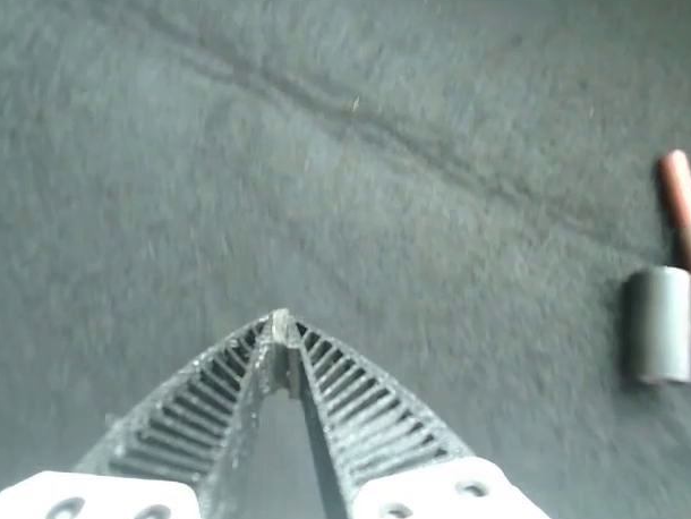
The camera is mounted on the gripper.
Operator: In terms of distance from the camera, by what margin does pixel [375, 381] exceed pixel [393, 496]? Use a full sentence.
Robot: From the camera, pixel [375, 381] is more distant than pixel [393, 496] by 0.029 m.
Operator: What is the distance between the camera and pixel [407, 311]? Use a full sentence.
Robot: From the lens, pixel [407, 311] is about 0.155 m away.
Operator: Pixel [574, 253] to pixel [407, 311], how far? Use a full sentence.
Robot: The straight-line distance between pixel [574, 253] and pixel [407, 311] is 0.061 m.
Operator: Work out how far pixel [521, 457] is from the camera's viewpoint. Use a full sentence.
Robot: Along the camera's viewing axis, pixel [521, 457] is 0.152 m out.
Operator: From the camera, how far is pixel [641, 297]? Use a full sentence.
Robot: The distance from the camera to pixel [641, 297] is 0.166 m.
